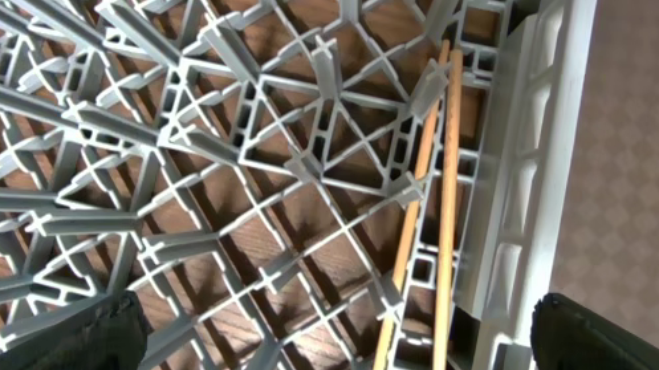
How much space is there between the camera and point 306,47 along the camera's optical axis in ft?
0.898

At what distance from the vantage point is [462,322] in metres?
0.263

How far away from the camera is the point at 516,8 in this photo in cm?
26.9

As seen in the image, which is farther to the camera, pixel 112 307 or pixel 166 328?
pixel 166 328

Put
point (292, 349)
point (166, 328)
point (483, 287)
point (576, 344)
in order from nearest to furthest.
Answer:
point (576, 344) < point (483, 287) < point (166, 328) < point (292, 349)

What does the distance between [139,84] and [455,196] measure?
21.7 centimetres

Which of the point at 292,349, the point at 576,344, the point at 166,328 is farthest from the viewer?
the point at 292,349

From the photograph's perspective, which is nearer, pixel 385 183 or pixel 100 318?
pixel 100 318

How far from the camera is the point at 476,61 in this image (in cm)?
27.2

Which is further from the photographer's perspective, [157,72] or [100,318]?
[157,72]

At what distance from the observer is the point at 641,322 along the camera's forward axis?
0.856 ft

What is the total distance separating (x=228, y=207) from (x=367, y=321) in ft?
0.369

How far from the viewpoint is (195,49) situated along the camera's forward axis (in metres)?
0.278

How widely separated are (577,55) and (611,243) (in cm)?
13.8

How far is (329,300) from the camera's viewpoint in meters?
0.271

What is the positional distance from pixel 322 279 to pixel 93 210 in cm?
15.1

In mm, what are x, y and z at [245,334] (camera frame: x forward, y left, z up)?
(272, 52, -93)

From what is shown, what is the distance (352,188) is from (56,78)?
0.210 meters

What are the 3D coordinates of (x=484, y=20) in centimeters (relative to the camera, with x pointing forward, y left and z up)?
(27.8, -10.3, 10.9)

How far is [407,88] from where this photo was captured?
0.277 metres

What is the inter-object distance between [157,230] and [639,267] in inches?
11.91

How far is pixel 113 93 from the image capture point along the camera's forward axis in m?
0.276

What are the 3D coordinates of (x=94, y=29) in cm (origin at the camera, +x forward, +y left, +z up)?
(28.1, 15.6, 10.3)
